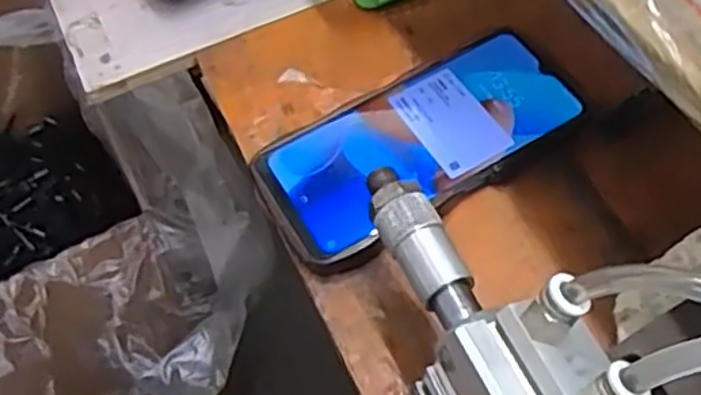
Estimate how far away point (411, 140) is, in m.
0.388
